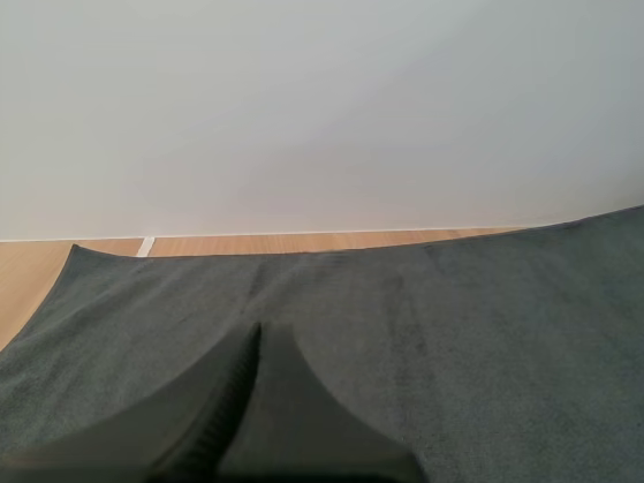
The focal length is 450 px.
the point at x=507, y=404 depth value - 291 mm
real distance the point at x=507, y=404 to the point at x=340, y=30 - 330 mm
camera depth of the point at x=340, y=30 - 398 mm
